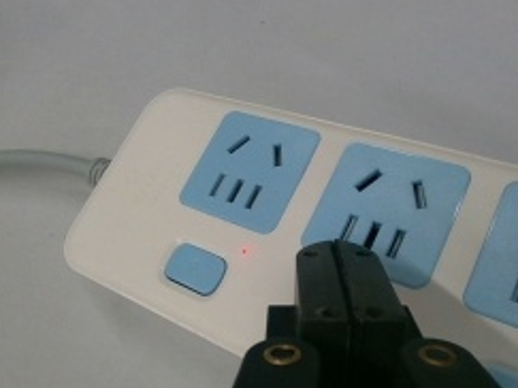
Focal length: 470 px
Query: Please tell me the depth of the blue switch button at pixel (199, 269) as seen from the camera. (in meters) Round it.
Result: 0.13 meters
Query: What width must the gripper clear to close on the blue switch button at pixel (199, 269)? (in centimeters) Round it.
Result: 1 centimeter
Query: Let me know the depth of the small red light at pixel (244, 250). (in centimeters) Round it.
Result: 12 centimeters
